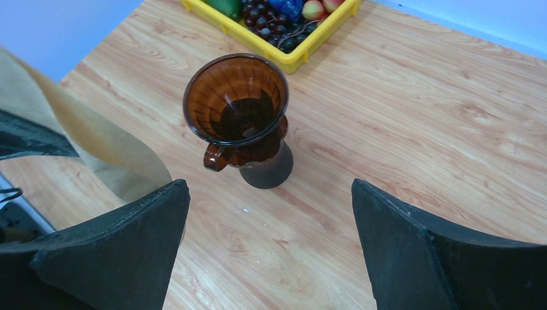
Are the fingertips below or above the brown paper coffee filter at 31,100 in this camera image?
below
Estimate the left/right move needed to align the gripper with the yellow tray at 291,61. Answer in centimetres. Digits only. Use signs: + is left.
-3.9
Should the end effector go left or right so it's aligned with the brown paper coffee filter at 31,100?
left
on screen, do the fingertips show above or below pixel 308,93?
below
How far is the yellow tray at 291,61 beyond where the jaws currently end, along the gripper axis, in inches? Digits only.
13.3
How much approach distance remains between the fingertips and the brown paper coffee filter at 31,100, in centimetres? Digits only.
0.9
